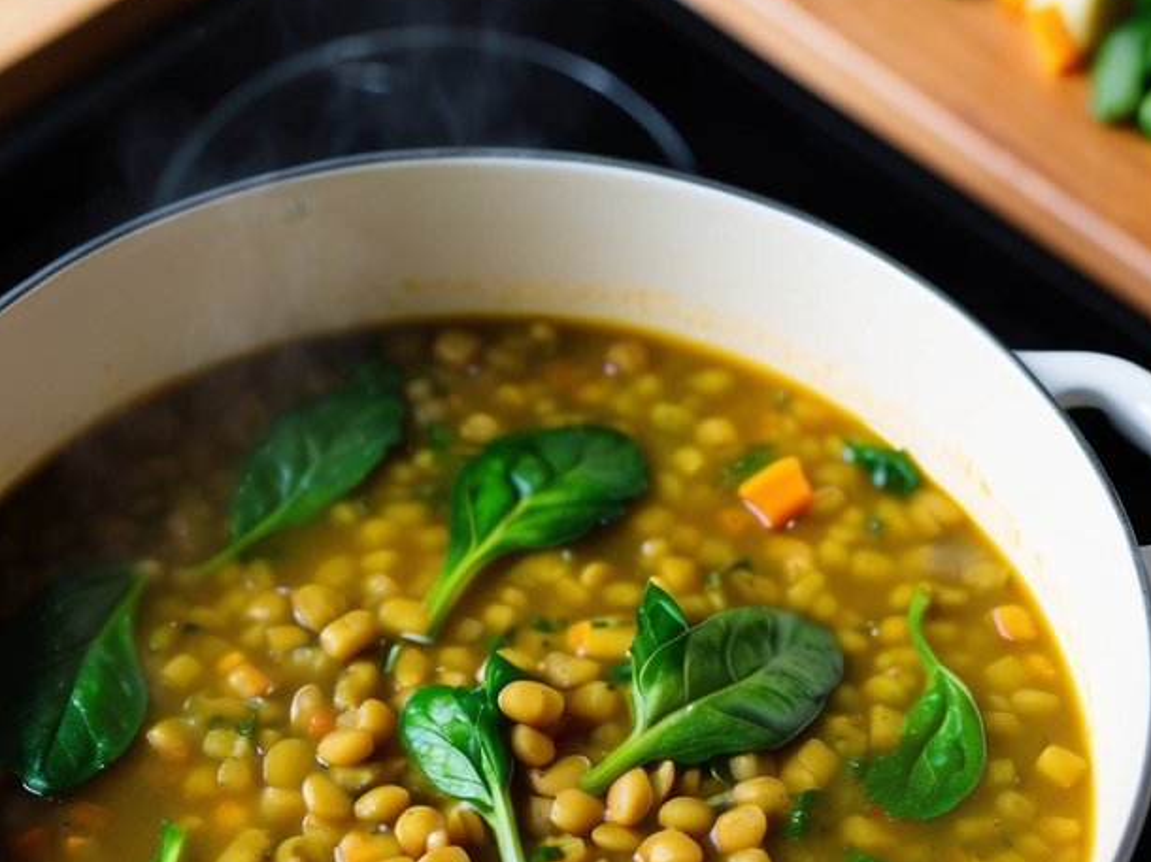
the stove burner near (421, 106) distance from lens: 0.977 meters
